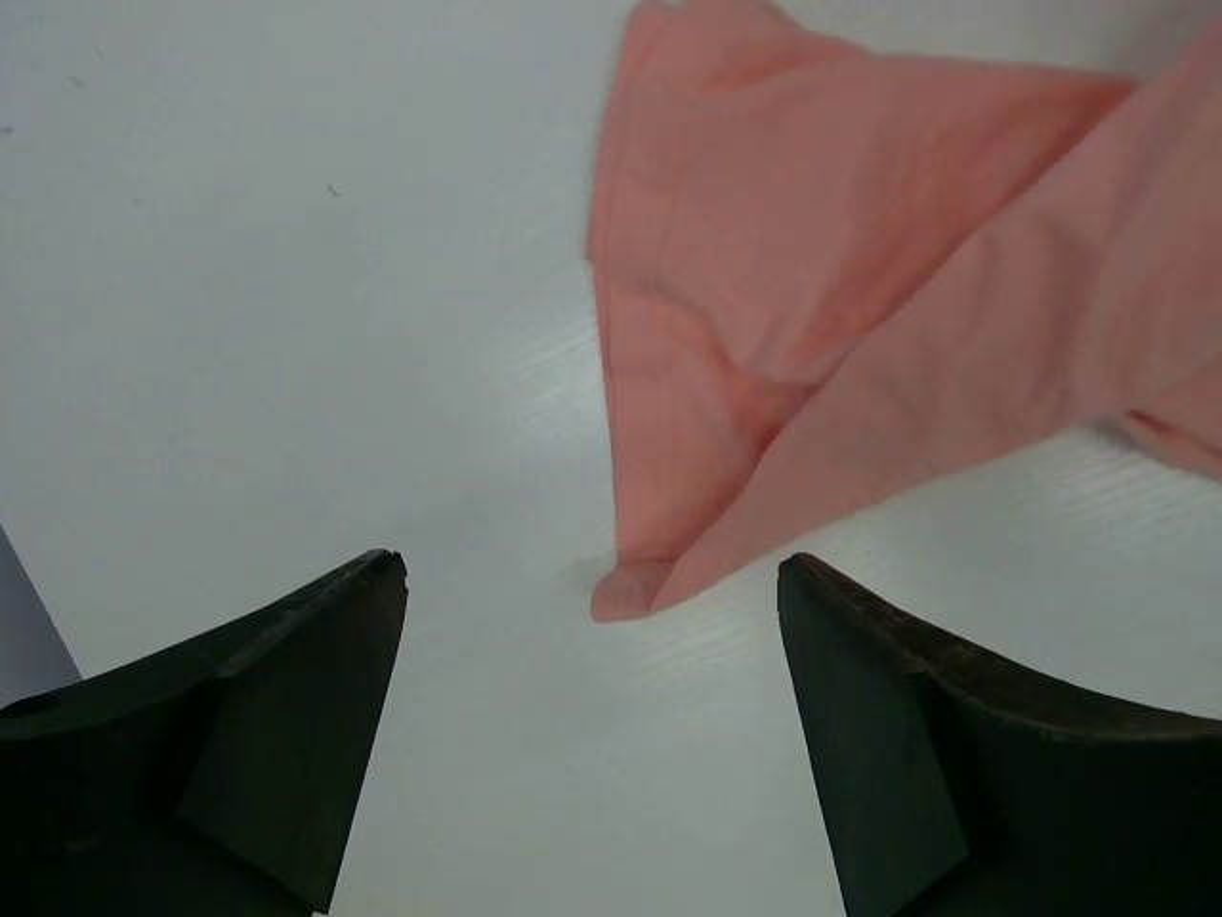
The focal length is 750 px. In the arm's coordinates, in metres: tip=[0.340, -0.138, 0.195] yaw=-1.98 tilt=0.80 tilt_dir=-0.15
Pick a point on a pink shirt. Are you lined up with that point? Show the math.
Pink shirt: at (802, 287)
Going straight down, the gripper lands at: (706, 460)
Offset right in the image ≈ 0.038 m
Offset up in the image ≈ 0.068 m
Image right, in the arm's axes = (cos(yaw), sin(yaw)) = (cos(-1.98), sin(-1.98)) = (-0.398, -0.917)
Image up, in the arm's axes = (-sin(yaw), cos(yaw)) = (0.917, -0.398)
Move = offset right · image right + offset up · image up = 0.038 · (-0.398, -0.917) + 0.068 · (0.917, -0.398) = (0.047, -0.062) m
Goal = tip + move = (0.340, -0.138) + (0.047, -0.062) = (0.387, -0.200) m
Length of the move = √(0.047² + (-0.062)²) = 0.078 m
Lined up (within 0.02 m)? 0.078 ≥ 0.02, so no
